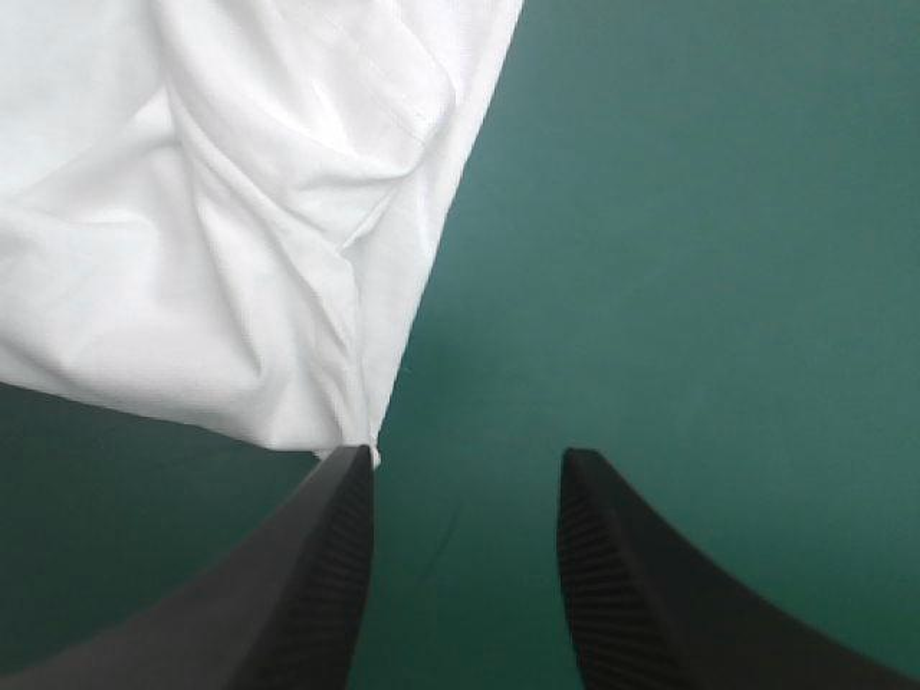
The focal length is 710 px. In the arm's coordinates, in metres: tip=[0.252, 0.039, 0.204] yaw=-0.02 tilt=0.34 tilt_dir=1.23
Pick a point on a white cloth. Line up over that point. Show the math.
White cloth: pixel (232, 171)
Spot straight below the gripper: (420, 389)
Gap right in the image ≈ -0.061 m
Gap up in the image ≈ 0.070 m
Image right, in the arm's axes = (cos(yaw), sin(yaw)) = (cos(-0.02), sin(-0.02)) = (1.000, -0.020)
Image up, in the arm's axes = (-sin(yaw), cos(yaw)) = (0.020, 1.000)
Move = gap right * image right + gap up * image up = -0.061 * (1.000, -0.020) + 0.070 * (0.020, 1.000) = (-0.060, 0.071) m
Goal = tip + move = (0.252, 0.039) + (-0.060, 0.071) = (0.192, 0.110) m
Distance to move = sqrt((-0.060)^2 + 0.071^2) = 0.093 m
Lined up to begin with (within 0.02 m)? 0.093 >= 0.02, so no
